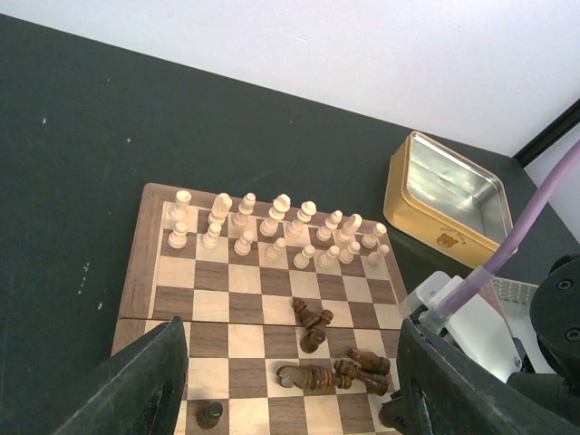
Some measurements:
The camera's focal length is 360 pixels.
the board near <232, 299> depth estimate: 0.312 m
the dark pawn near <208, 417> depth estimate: 0.236 m
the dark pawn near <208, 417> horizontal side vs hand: left
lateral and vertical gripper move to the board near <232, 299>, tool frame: 0.055 m left / 0.126 m down
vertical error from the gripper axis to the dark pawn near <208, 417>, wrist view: 0.149 m down
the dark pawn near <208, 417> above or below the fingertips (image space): below
